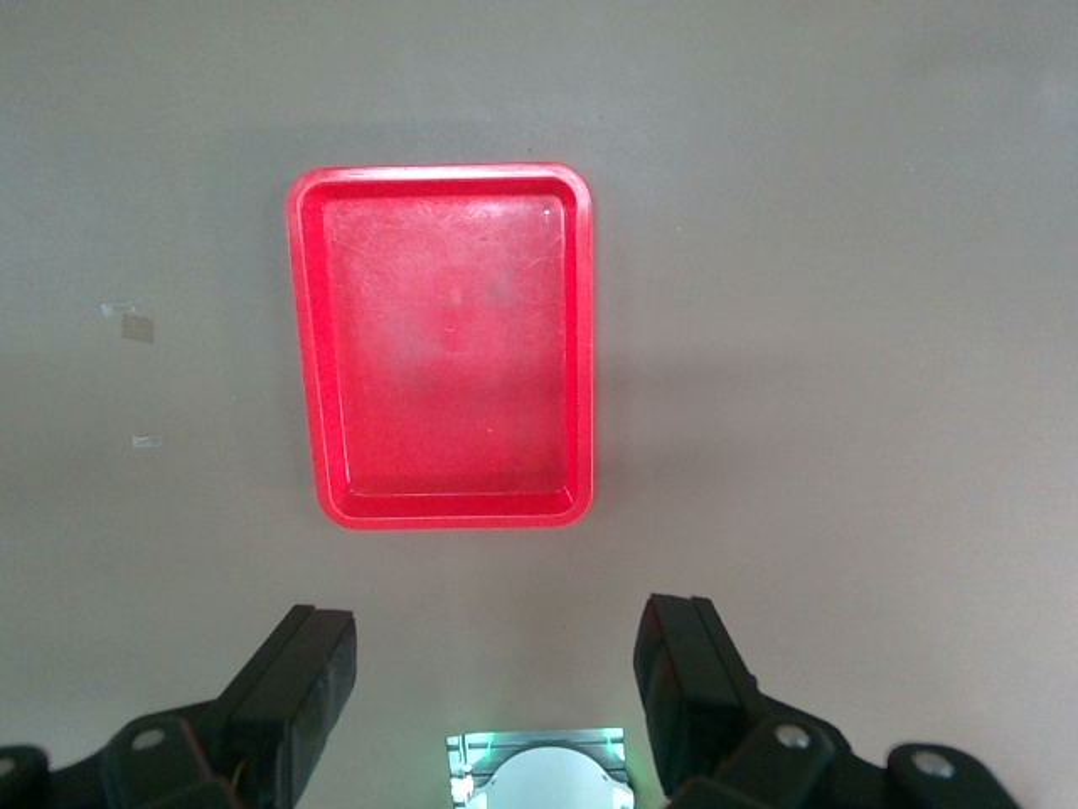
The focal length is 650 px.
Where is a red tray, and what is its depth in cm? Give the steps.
Pixel: (443, 277)
Edges: (438, 168), (443, 527)
Apparent size = sqrt((443 - 438)**2 + (527 - 168)**2) = 359 px
Physical size ~ 32.8 cm
Depth = focal length * physical size / apparent size = 650 * 32.8 / 359 = 59.4 cm
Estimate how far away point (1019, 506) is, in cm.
65.1
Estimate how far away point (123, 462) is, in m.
0.648
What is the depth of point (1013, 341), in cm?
60.9
